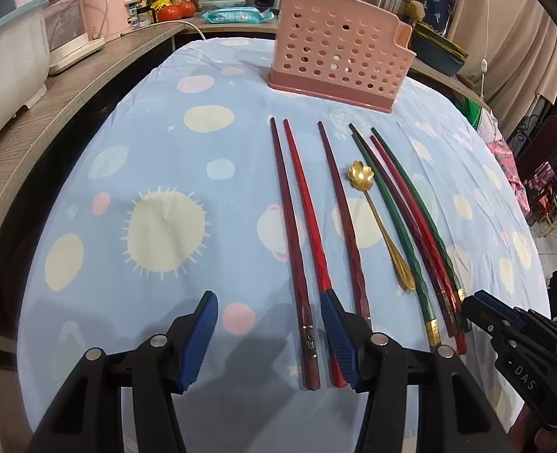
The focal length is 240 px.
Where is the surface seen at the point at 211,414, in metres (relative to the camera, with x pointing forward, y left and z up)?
(0.096, 0.036, -0.104)

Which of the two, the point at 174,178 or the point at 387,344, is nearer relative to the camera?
the point at 387,344

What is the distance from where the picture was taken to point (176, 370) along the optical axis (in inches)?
2.40

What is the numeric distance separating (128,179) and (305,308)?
0.556 ft

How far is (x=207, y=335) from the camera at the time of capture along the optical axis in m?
0.096

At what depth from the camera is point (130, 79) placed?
273mm

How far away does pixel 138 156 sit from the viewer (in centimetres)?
18.1

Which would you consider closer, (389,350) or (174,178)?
(389,350)

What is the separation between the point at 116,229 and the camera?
5.64 inches

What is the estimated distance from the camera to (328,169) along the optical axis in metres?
0.202

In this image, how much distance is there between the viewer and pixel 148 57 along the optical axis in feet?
1.008

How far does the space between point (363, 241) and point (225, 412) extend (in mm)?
147

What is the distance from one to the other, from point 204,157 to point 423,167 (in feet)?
0.769

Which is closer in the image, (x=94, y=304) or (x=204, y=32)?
(x=94, y=304)

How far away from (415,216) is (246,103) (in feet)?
0.691

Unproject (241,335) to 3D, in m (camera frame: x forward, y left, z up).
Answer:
(0.124, 0.021, -0.062)

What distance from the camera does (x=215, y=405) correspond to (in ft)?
0.327
